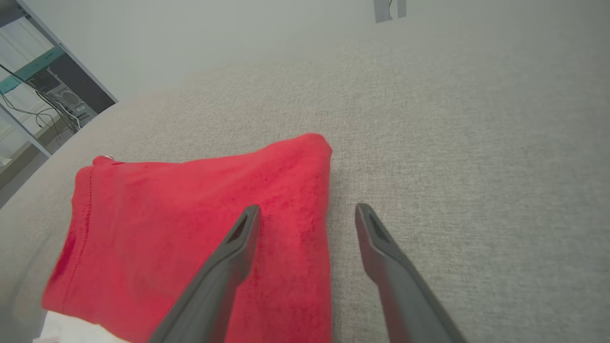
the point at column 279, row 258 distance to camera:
4 inches
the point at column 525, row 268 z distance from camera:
4 inches
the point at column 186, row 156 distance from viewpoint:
9 inches
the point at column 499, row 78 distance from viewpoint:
6 inches
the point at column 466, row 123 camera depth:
6 inches
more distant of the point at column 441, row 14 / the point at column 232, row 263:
the point at column 441, row 14
